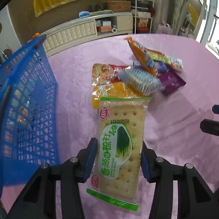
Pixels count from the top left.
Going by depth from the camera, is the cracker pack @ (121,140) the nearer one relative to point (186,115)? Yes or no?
Yes.
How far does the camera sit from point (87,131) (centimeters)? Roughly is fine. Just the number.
14
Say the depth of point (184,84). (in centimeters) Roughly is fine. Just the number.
16
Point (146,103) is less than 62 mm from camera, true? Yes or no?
No.
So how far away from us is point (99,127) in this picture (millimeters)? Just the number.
105
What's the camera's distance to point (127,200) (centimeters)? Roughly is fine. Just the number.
7
